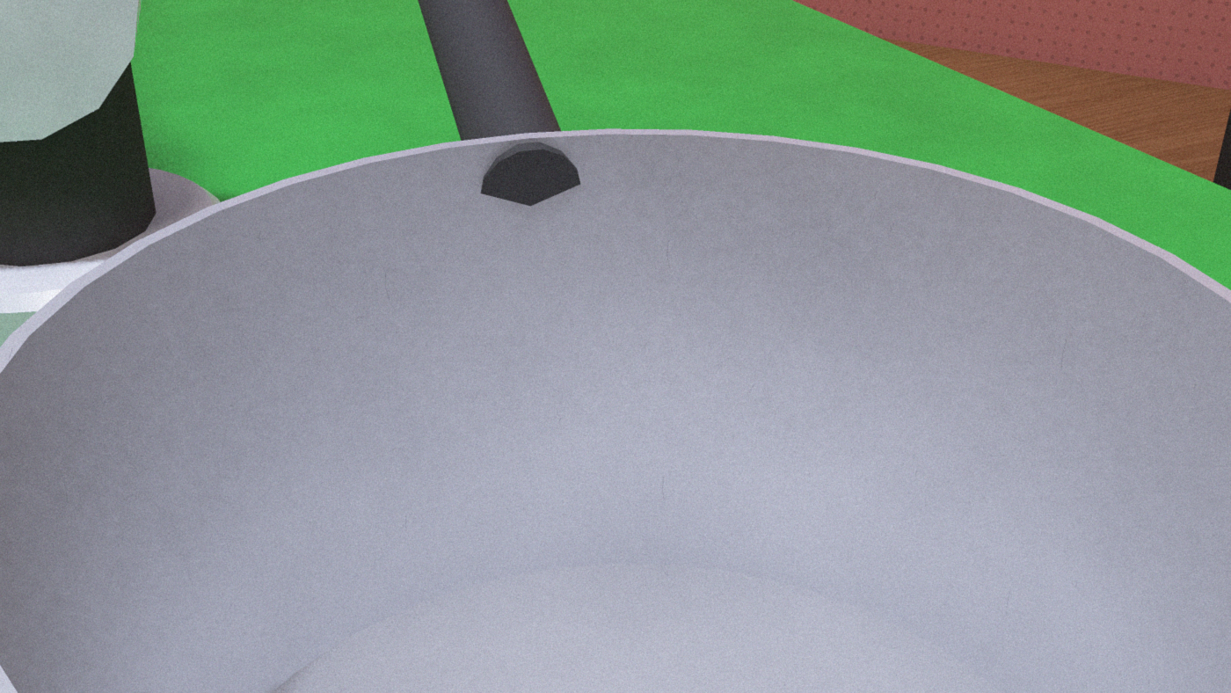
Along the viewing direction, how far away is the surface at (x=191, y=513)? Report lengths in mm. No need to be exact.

roughly 267 millimeters

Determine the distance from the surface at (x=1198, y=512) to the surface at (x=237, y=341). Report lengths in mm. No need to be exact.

roughly 178 millimeters

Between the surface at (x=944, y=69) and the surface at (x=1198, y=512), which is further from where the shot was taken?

the surface at (x=944, y=69)

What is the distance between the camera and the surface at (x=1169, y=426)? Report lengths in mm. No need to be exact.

roughly 245 millimeters

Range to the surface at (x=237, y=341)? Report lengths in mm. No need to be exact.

roughly 267 millimeters

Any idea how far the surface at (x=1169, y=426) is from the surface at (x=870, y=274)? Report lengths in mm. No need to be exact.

roughly 71 millimeters

